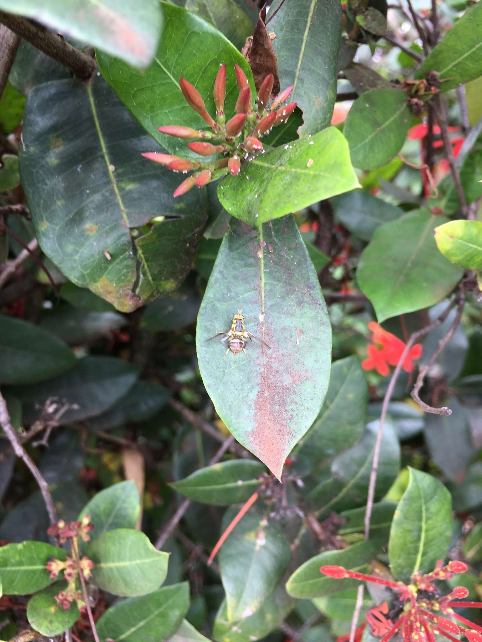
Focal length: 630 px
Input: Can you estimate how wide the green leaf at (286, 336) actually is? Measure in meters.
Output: 0.033 meters.
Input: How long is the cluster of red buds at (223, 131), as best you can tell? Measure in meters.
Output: 0.035 meters.
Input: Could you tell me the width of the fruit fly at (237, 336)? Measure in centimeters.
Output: 1.4 centimeters.
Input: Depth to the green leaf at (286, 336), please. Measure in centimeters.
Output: 15.8 centimeters.
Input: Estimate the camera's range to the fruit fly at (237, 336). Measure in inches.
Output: 6.2 inches.
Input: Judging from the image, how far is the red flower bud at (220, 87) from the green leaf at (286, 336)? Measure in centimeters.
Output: 6.2 centimeters.
